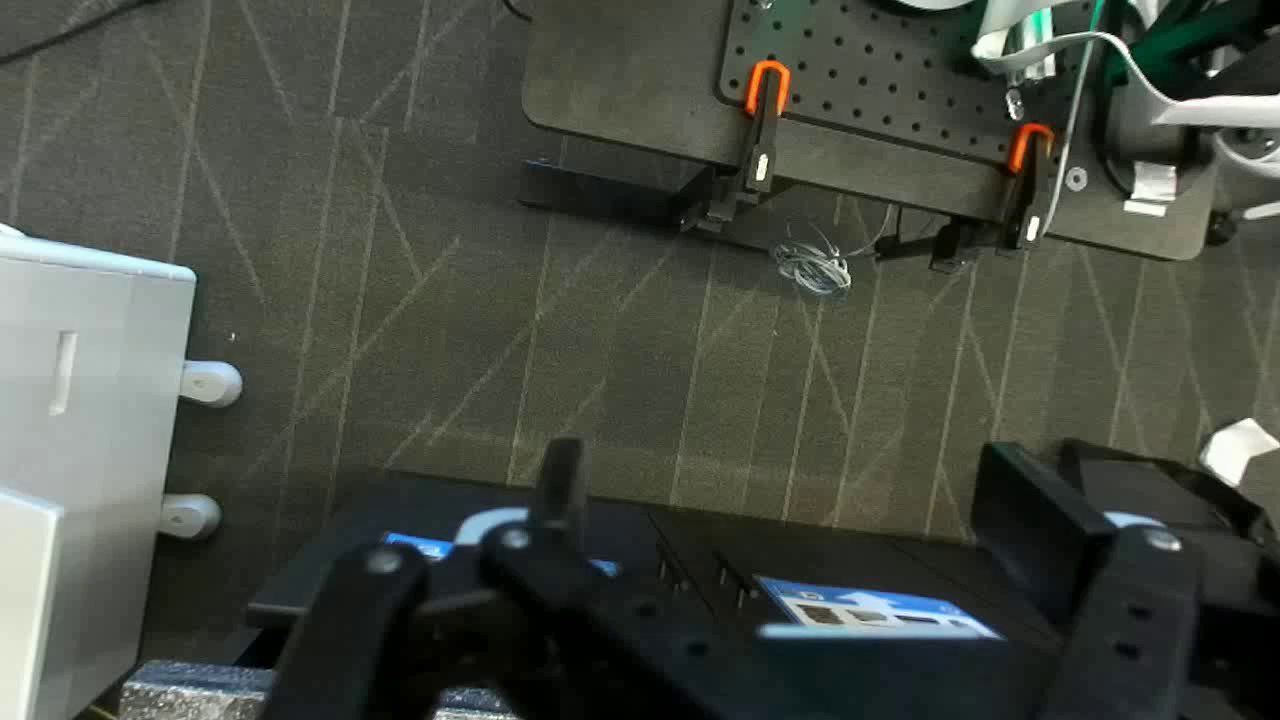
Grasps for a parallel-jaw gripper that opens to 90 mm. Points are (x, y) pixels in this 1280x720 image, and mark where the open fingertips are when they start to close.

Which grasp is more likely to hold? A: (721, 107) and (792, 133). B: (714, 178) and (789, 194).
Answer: A

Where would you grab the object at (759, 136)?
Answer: [[729, 118], [783, 135]]

